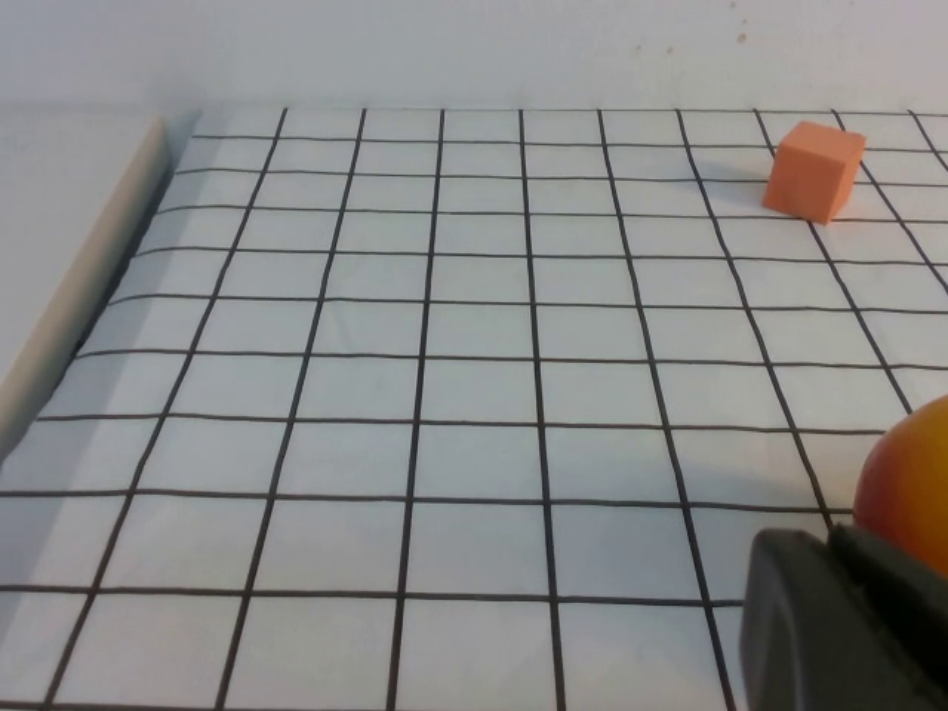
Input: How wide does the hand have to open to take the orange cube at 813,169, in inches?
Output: 1.7 inches
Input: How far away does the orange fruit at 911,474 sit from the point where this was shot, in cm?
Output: 25.4 centimeters
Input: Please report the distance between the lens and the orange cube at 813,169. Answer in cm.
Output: 48.0 centimeters
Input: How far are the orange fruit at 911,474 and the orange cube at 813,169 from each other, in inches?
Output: 10.6 inches
